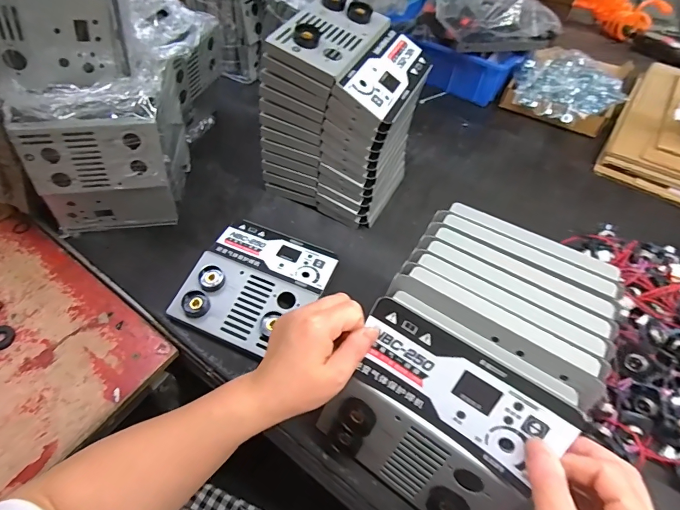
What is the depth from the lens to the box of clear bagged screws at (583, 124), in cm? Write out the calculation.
Edges: (498, 105), (614, 105)
Actual span parallel to the image plane ≈ 21.3 cm
Apparent span = 614 - 498 = 116 px
Focal length ≈ 400 px
Depth = focal length · actual span / apparent span = 400 · 21.3 / 116 = 73.4 cm
